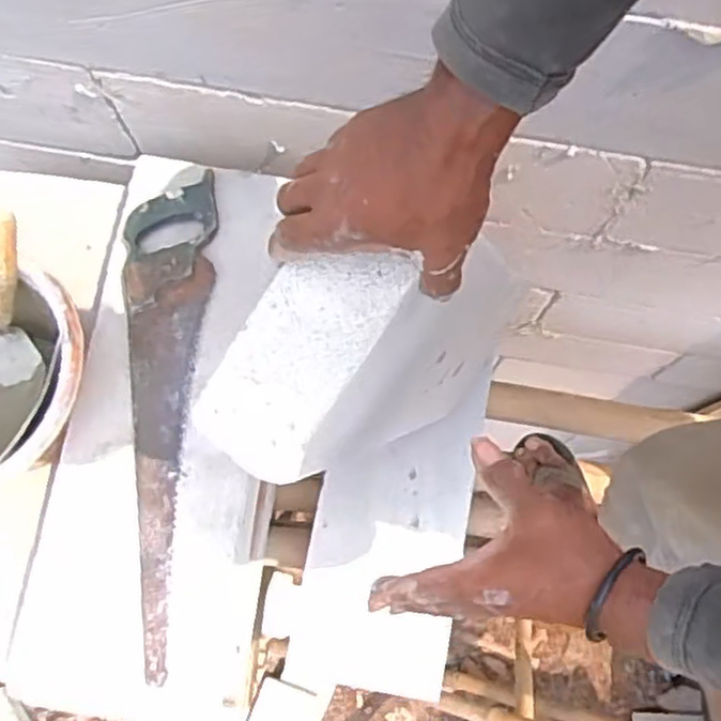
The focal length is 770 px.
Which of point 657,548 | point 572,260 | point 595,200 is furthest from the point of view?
point 572,260

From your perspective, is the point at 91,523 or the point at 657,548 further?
the point at 91,523

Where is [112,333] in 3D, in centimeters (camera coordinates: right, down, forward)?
(-27.8, -2.9, 87.0)

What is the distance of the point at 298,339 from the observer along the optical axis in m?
0.453

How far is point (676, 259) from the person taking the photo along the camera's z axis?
1029 millimetres

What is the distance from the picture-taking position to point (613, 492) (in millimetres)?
687

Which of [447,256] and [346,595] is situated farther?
[346,595]

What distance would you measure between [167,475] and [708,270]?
758 millimetres

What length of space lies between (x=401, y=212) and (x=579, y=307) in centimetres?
95.1

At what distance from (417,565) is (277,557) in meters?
0.214

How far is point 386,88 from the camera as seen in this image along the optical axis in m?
0.770

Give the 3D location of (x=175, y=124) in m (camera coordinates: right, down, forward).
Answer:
(-0.217, -0.278, 0.926)

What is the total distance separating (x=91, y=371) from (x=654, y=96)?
0.632 metres

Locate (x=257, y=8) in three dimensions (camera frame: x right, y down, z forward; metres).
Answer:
(-0.090, -0.309, 0.692)

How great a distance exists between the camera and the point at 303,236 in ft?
1.388

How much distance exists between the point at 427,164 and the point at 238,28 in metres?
0.441

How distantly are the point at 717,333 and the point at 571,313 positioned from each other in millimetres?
238

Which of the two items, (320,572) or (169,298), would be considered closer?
(169,298)

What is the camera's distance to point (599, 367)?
159.3 centimetres

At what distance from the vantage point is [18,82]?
0.909 metres

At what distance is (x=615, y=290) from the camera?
46.05 inches

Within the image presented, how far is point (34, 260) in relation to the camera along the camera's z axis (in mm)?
965

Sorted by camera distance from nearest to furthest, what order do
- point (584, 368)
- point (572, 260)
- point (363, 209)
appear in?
point (363, 209) < point (572, 260) < point (584, 368)
